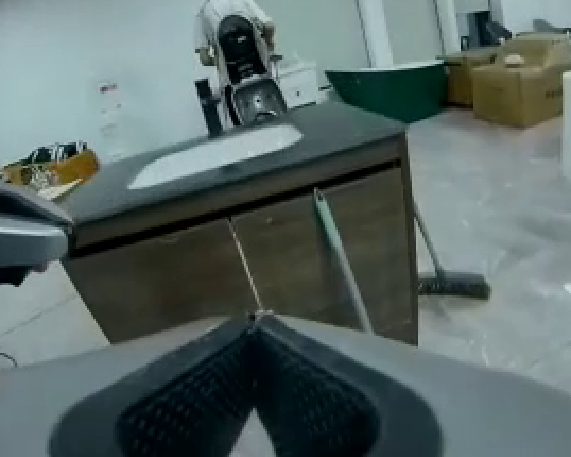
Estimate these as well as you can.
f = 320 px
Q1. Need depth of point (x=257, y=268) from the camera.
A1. 0.7 m

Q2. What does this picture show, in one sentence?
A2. A tilted gripper-camera view of a room with a dark-topped wooden cabinet with a white basin, a broom and a green-handled tool beside it, a green tub and cardboard boxes behind, and a person in a light top in the background.

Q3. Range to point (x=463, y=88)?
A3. 2.8 m

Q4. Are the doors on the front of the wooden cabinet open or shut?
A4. Shut

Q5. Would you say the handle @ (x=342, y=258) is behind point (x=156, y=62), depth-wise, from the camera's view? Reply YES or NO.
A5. NO

